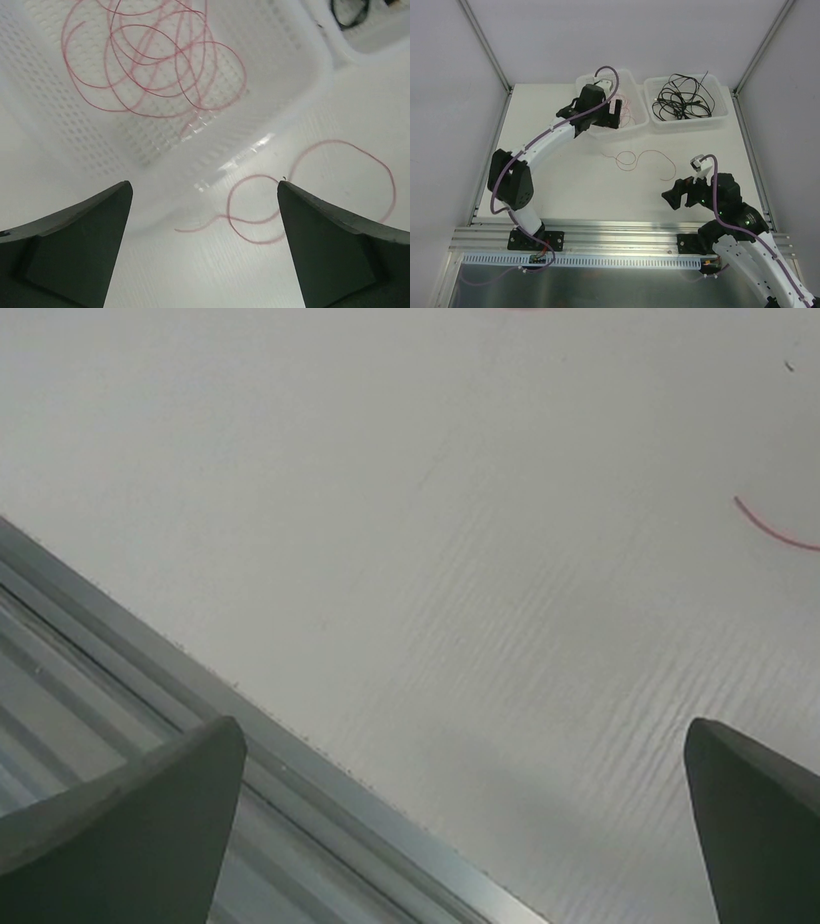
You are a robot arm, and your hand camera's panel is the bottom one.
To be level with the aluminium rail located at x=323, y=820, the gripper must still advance 71 mm.
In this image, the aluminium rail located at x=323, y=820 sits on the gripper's left.
